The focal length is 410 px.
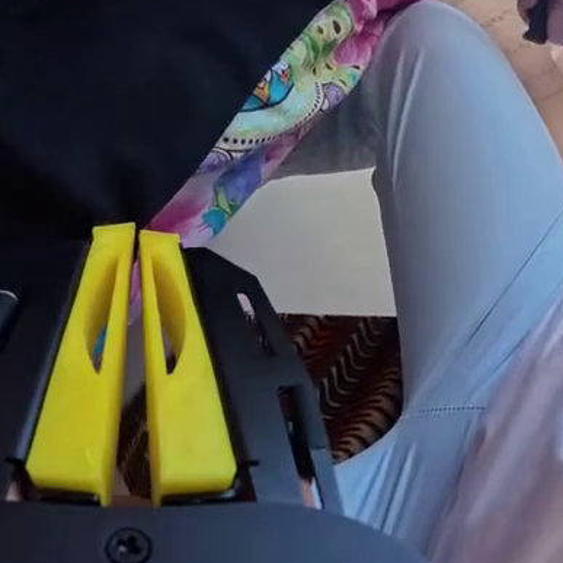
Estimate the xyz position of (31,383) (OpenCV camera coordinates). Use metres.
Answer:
(-0.045, 0.021, 0.066)

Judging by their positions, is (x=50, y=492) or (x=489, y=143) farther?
(x=489, y=143)

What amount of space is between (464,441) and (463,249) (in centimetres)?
14.7

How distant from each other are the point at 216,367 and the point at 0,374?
44 millimetres

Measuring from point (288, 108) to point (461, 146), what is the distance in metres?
0.162

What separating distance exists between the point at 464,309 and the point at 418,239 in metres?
0.078

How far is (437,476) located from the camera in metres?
0.226

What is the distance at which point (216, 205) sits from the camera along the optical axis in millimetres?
288

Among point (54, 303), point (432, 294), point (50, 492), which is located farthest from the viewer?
point (432, 294)

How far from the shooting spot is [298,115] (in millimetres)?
286

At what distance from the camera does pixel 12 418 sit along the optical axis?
0.060 m

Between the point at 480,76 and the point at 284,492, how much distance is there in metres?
0.402

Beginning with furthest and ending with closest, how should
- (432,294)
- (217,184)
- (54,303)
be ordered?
1. (432,294)
2. (217,184)
3. (54,303)

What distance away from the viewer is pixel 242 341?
0.089 m

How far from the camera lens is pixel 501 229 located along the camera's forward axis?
0.996 ft

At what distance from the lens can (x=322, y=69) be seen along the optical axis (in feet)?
1.082

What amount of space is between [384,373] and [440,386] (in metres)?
0.092

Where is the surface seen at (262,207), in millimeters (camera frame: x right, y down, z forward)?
(-41, -174, 973)

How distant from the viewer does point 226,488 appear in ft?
0.221

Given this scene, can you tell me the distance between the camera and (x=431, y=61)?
14.22 inches

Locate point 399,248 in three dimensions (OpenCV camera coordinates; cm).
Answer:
(10.8, -2.8, 37.7)

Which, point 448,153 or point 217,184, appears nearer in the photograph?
point 217,184

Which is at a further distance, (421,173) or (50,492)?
(421,173)
